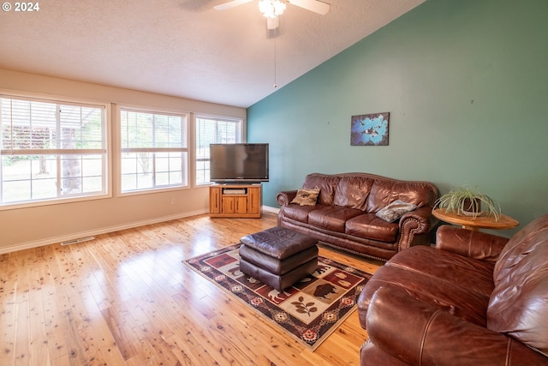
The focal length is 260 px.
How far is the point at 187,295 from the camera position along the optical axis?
2424mm

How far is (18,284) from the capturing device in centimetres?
259

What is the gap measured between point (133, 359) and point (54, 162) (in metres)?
3.41

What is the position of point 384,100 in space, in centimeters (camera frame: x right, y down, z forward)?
(166, -124, 386)

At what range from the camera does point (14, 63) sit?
3164 mm

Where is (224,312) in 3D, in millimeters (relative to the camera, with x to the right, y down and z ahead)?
(-417, 1094, 2166)

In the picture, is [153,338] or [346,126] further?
[346,126]

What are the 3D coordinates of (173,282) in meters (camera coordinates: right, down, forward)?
(-1.04, 1.03, 2.65)

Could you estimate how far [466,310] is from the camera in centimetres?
143

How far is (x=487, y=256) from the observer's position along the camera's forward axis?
6.72 ft

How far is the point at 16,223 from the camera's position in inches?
135

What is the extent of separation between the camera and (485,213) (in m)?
2.73

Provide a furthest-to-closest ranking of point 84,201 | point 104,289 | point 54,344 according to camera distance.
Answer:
point 84,201, point 104,289, point 54,344

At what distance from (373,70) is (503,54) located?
59.0 inches

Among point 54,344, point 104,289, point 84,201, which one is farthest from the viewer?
point 84,201

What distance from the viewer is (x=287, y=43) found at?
12.0 feet

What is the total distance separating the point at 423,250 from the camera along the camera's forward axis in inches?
85.7

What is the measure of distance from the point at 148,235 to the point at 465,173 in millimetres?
4617

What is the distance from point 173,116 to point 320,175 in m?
3.09

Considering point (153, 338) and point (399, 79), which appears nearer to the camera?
point (153, 338)

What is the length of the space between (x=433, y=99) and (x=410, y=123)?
1.31ft

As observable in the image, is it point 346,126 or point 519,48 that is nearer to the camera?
point 519,48

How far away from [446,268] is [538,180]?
6.37 feet
